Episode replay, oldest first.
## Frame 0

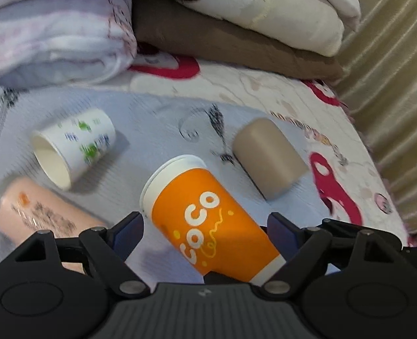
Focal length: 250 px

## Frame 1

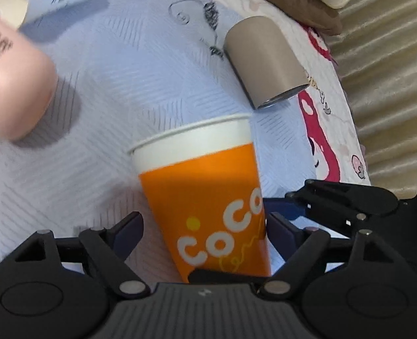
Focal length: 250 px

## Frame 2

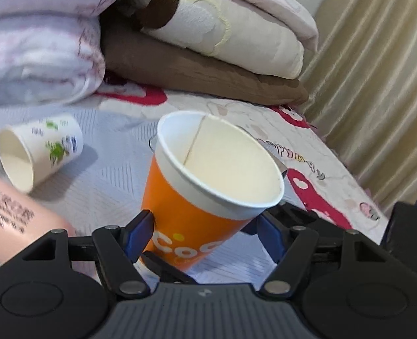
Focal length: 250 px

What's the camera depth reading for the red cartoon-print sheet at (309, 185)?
Close to 53.0 centimetres.
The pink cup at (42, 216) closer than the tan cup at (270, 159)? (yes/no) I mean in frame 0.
yes
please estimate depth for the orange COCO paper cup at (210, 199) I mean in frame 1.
Somewhere near 13.1 centimetres.
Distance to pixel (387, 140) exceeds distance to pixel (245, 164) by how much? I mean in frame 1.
62.4 centimetres.
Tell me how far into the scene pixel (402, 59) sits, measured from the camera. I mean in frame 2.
I'd say 72.4 centimetres.
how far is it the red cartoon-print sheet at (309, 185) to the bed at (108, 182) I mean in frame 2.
roughly 43.5 centimetres
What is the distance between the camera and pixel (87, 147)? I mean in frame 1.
16.3 centimetres from the camera.
